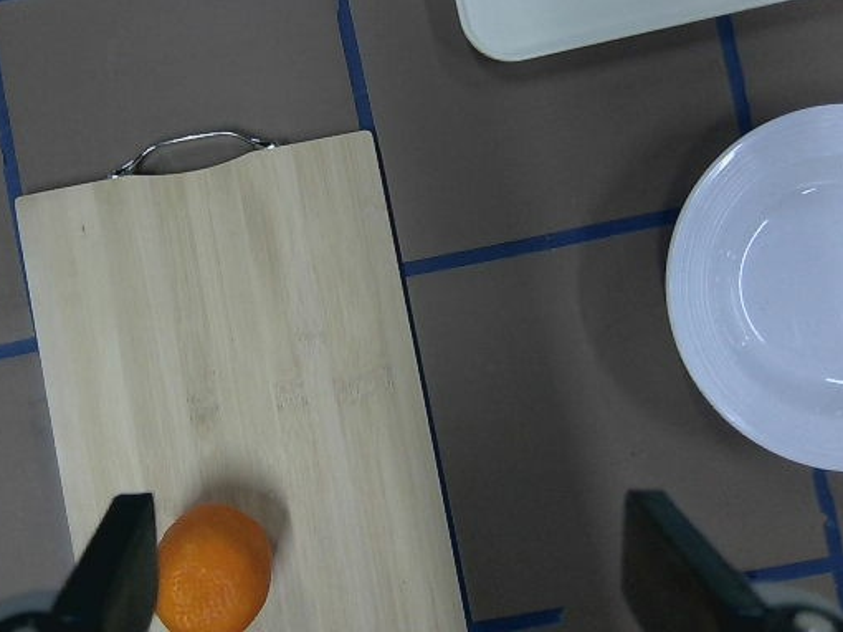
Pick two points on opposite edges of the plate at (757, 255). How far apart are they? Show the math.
Physical span ≈ 18.7 cm
Opposite edges: (757, 129), (757, 440)
Span in pixels = 440 - 129 = 311 px
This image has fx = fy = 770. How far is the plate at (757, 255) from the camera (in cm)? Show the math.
Depth = focal length · physical span / span in pixels = 770 · 18.7 / 311 = 46.3 cm
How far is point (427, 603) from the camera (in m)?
0.49
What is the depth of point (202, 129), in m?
0.51
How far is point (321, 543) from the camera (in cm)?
49.3
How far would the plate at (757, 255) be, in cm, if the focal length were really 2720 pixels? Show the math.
Depth = focal length · physical span / span in pixels = 2720 · 18.7 / 311 = 163.5 cm
